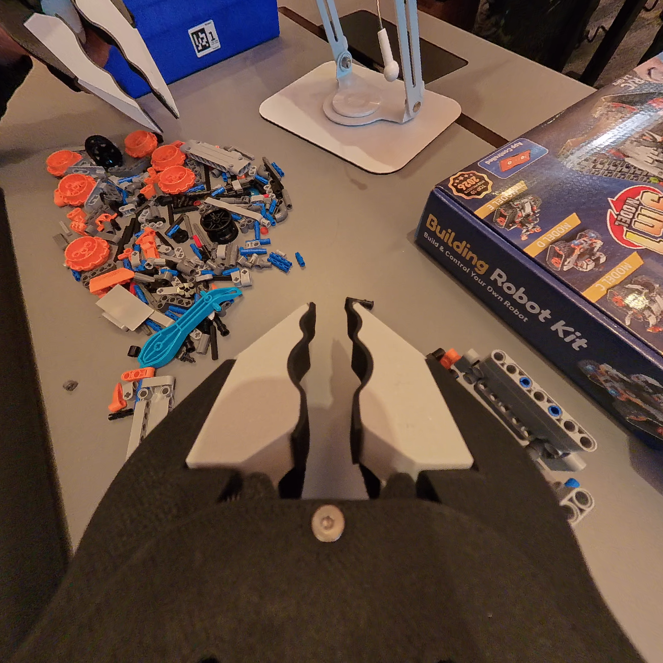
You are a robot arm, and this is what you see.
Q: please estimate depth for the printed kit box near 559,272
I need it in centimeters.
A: 17.4
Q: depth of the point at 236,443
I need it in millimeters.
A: 67
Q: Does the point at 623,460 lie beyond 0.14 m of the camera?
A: yes
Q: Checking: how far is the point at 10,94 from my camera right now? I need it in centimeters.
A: 30.5
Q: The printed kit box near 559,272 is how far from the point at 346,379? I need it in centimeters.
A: 15.5
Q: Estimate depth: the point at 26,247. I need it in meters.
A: 0.293
